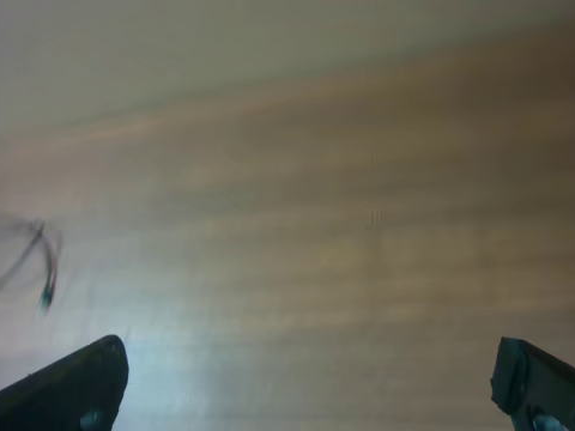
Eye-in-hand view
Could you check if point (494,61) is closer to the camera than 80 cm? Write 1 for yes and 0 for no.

1

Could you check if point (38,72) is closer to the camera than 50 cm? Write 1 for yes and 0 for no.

0

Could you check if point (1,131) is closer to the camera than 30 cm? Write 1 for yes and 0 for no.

0

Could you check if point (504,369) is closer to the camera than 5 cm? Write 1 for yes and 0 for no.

0

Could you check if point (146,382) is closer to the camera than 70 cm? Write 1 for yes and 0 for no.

1

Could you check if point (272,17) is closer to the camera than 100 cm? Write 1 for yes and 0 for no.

1

